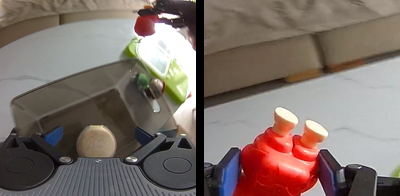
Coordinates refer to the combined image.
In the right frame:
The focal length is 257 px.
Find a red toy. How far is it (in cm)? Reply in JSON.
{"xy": [274, 178], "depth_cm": 11.7}
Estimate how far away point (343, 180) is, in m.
0.101
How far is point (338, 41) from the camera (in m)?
0.898
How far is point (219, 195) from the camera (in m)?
0.094
